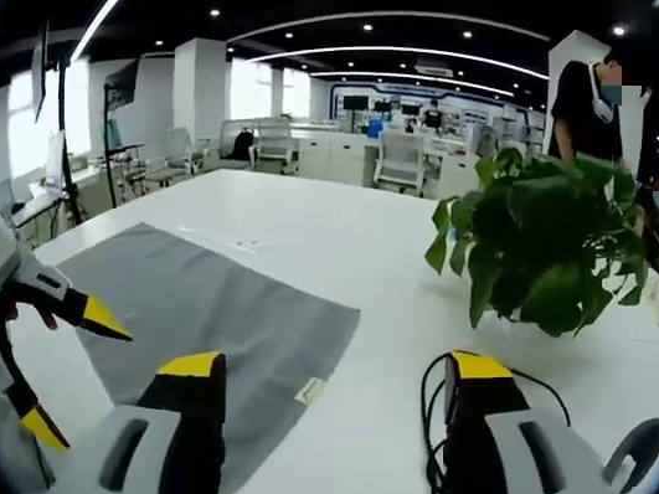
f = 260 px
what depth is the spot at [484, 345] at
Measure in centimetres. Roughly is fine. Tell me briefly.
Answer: 33 cm or so.
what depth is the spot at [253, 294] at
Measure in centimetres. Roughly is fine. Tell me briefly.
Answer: 43 cm or so.
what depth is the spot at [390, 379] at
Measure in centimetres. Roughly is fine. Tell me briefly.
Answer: 30 cm or so.
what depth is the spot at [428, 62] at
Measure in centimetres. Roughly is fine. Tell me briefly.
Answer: 484 cm or so.
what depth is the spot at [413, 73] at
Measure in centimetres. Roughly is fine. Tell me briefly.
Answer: 526 cm or so.
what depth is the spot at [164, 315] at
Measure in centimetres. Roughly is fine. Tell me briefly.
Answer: 36 cm or so.
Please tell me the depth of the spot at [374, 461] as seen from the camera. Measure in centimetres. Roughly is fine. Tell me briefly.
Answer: Depth: 20 cm.
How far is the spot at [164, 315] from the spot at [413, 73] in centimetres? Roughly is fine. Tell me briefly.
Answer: Looks like 702 cm.
